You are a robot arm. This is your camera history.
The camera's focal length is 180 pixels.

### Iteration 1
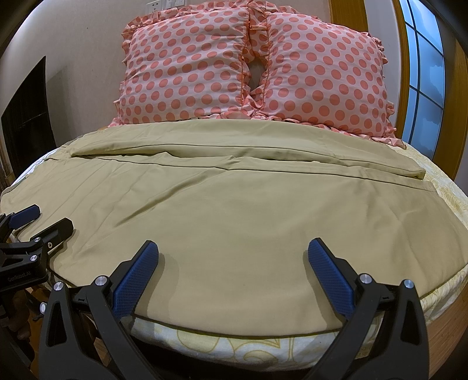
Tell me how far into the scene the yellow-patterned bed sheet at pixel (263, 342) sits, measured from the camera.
Approximately 2.5 in.
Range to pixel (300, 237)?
It's 4.8 in away.
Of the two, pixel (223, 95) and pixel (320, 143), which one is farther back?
The more distant is pixel (223, 95).
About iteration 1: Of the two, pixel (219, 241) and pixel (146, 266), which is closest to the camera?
Pixel (146, 266), I think.
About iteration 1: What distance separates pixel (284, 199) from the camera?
Close to 6.3 in.

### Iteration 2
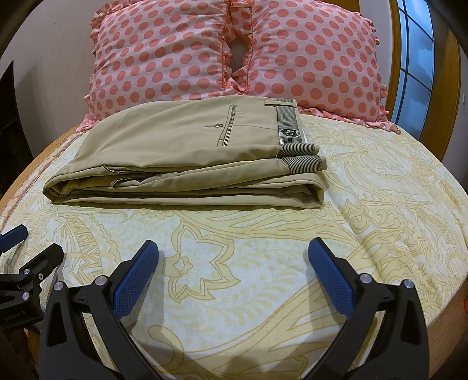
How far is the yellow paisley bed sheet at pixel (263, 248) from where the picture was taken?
4.4 in or so.
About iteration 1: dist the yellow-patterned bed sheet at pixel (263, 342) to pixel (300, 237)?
3.1 in
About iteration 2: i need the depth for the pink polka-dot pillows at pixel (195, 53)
Somewhere near 13.1 in.
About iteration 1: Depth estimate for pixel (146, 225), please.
About 5.2 in from the camera.
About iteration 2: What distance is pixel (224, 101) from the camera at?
Depth: 10.7 in.
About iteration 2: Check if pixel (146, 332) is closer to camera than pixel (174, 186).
Yes.
